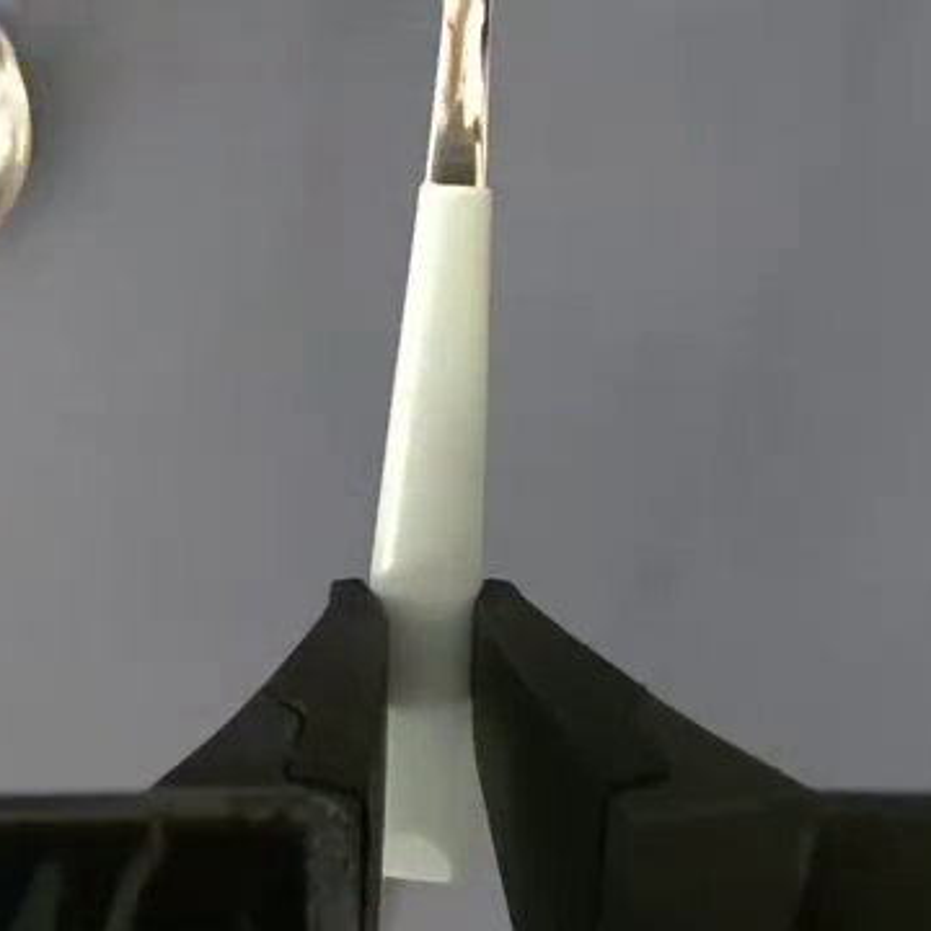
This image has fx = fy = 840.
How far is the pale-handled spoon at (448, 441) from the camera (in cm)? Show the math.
Real span ~ 1.1 cm
Edge pixels: (387, 441), (488, 442)
Span in the image = sqrt((488 - 387)**2 + (442 - 441)**2) = 101 px
Distance from the camera = focal length * real span / span in the image = 840 * 1.1 / 101 = 9.1 cm
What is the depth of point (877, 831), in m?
0.035
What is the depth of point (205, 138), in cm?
14.3
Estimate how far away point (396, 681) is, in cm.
9.7
